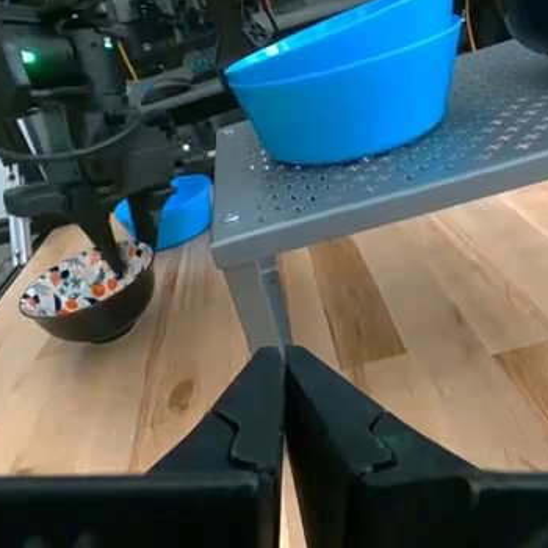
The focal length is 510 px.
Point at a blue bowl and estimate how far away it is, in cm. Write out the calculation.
Pixel: (338, 115)
Endpoints: (257, 132), (451, 75)
Apparent size = √((451 − 257)² + (132 − 75)²) = 202 px
Physical size ≈ 9.7 cm
Distance from the camera = focal length × physical size ÷ apparent size = 510 × 9.7 ÷ 202 = 24.5 cm
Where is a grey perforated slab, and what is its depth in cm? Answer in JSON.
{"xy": [539, 122], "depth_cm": 22.9}
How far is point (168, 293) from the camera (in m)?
0.493
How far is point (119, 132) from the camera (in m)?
0.389
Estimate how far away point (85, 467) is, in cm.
31.9
